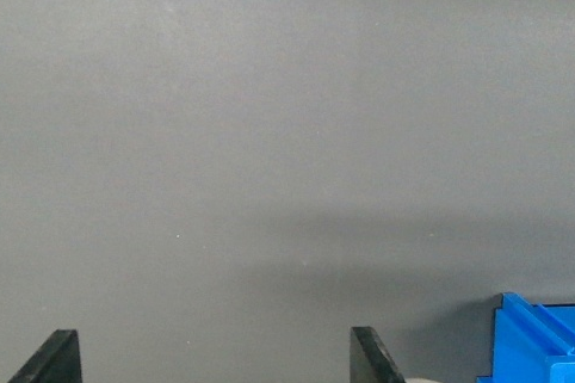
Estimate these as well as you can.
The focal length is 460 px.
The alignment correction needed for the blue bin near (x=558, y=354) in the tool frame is 31.3 centimeters to the right and 12.7 centimeters down.
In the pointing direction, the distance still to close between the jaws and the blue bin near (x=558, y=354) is 27.0 centimeters.
